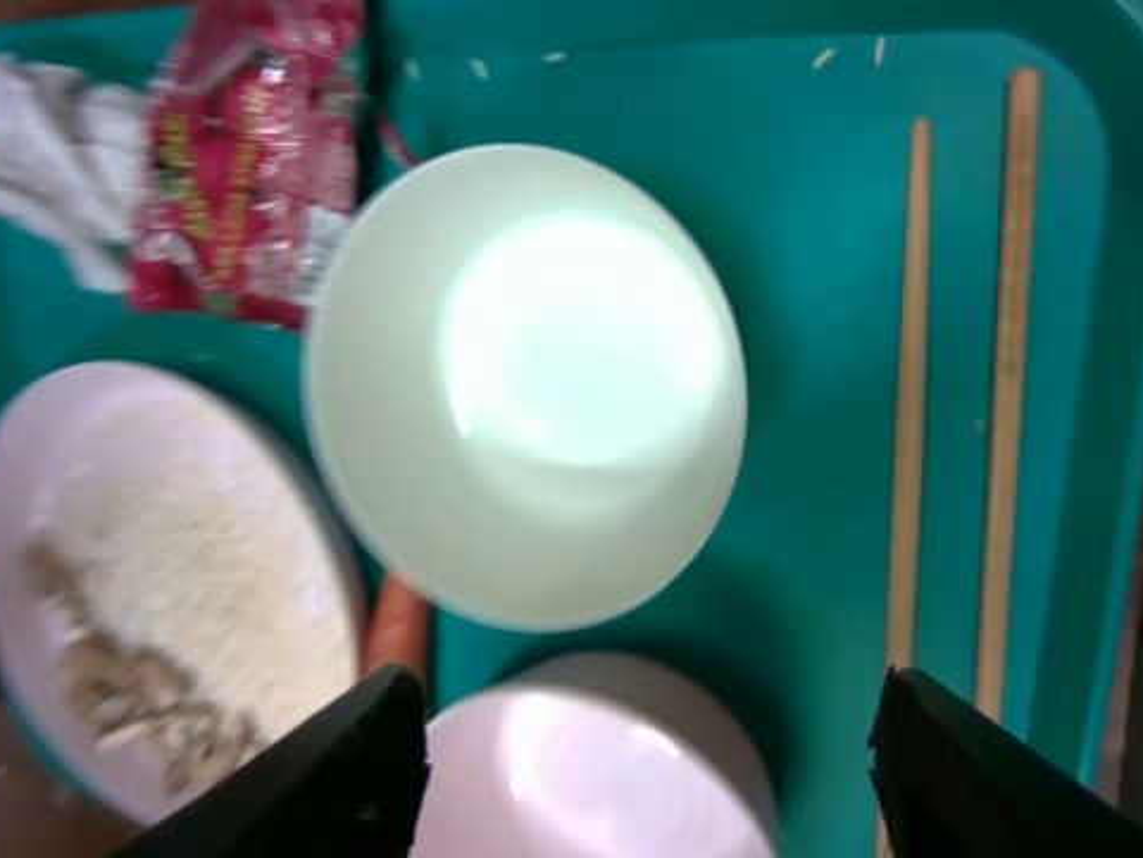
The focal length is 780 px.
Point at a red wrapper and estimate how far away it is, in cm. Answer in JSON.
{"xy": [251, 194], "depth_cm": 23.7}
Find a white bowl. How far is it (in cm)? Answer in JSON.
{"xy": [525, 365], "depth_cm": 23.1}
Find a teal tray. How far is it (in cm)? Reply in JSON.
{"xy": [684, 94], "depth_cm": 21.1}
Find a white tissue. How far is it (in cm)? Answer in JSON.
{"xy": [44, 132], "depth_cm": 23.5}
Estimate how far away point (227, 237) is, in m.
0.240
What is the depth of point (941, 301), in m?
0.200
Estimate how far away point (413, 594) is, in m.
0.254
